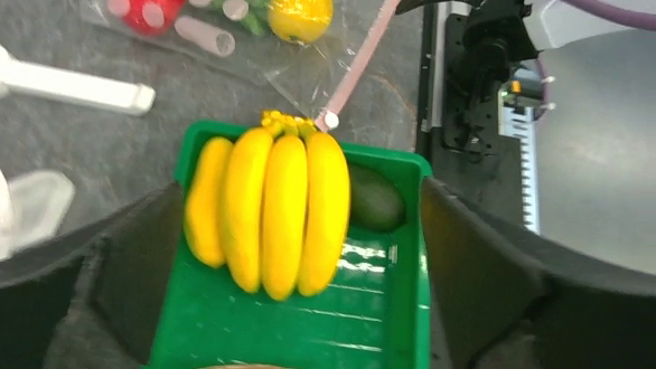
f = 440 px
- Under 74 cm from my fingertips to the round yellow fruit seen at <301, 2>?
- yes
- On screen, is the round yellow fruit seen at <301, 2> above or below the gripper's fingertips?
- above
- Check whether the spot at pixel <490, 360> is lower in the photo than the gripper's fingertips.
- yes
